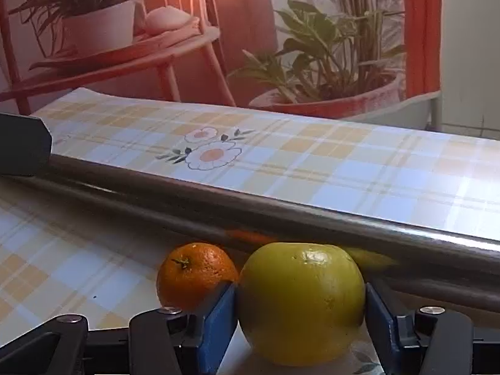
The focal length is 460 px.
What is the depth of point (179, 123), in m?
0.38
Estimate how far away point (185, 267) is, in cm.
18.0
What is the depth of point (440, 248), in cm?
16.7
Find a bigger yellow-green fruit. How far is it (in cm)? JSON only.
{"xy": [300, 294], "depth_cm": 12.6}
